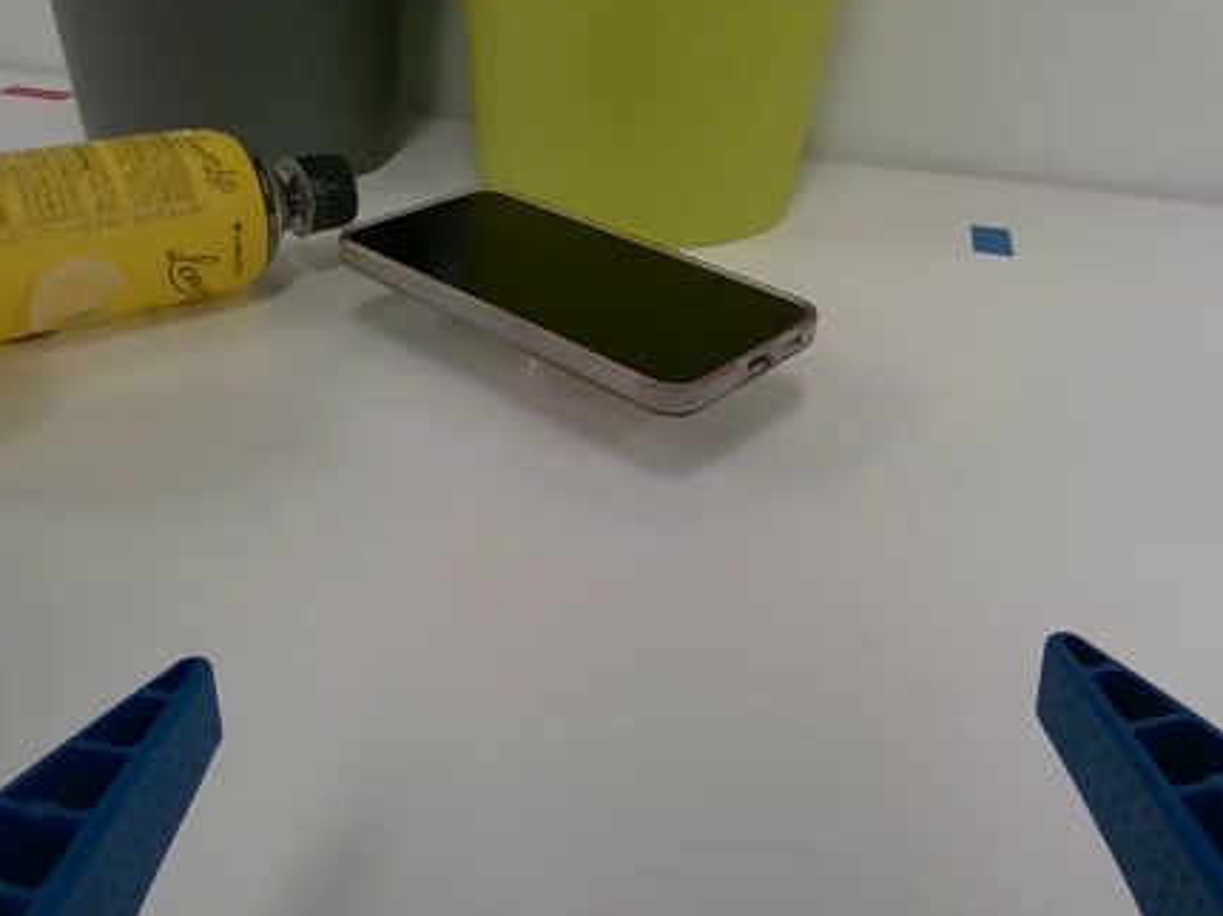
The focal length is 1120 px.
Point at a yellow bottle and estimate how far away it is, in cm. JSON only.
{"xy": [126, 231], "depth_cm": 38.2}
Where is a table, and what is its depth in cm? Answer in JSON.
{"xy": [664, 667], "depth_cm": 27.2}
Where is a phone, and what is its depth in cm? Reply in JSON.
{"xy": [581, 294], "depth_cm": 36.8}
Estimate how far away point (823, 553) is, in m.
0.315
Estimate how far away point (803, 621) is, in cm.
29.0
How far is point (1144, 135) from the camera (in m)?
0.612
